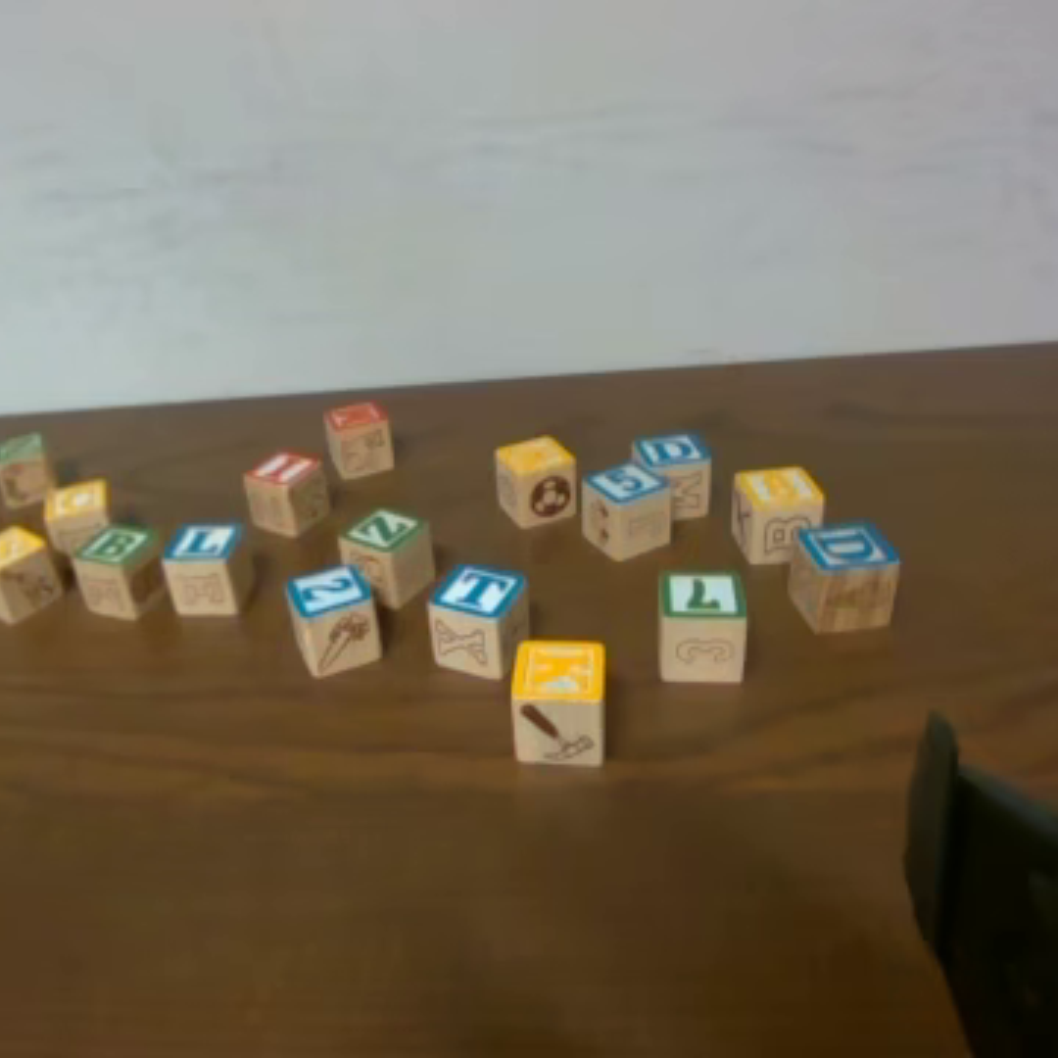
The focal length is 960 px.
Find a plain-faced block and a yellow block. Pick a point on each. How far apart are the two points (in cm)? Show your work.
Plain-faced block: at (844, 568), depth ≈ 35.3 cm
Yellow block: at (556, 665), depth ≈ 32.4 cm
Gap across the image ≈ 11.6 cm
Depth gap = 35.3 - 32.4 = 2.9 cm
Distance = √(gap across the image² + depth gap²) = √(11.6² + 2.9²) = 12.0 cm
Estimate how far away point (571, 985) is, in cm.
25.8
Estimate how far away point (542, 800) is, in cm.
31.5
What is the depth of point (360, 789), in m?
0.328
